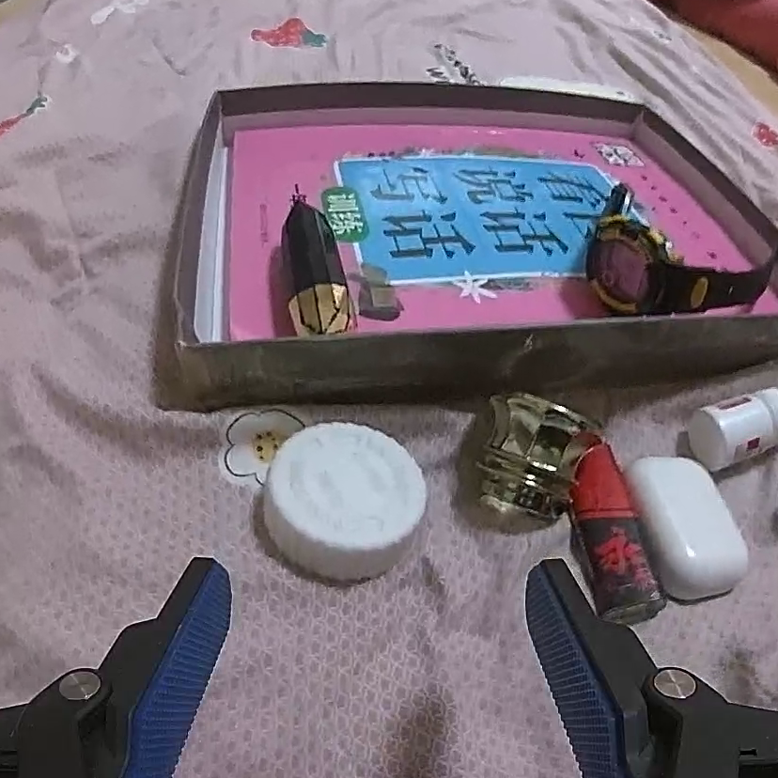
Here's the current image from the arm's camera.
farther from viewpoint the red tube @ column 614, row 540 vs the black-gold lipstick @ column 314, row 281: black-gold lipstick
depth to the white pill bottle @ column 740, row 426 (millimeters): 206
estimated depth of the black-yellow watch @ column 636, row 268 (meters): 0.219
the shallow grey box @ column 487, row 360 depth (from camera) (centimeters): 19.9
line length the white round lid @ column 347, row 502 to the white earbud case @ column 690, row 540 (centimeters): 11.9
